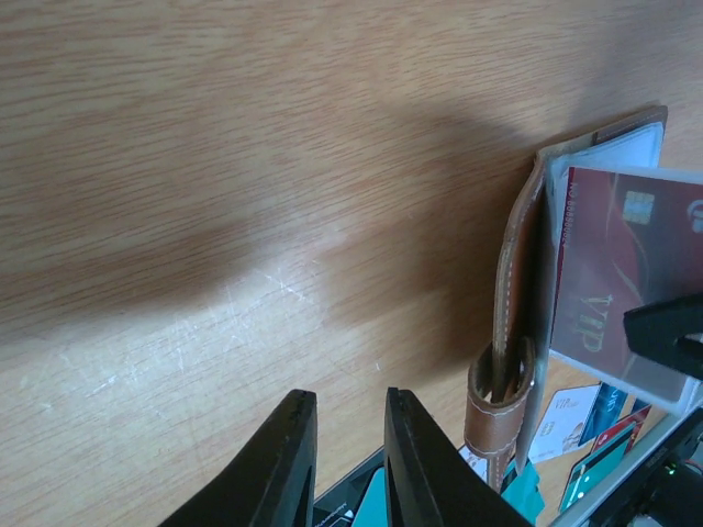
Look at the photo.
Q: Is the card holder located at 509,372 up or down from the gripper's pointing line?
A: down
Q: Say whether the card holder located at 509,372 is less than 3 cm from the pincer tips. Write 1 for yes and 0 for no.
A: 0
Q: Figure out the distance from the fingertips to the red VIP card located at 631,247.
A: 10.9 cm
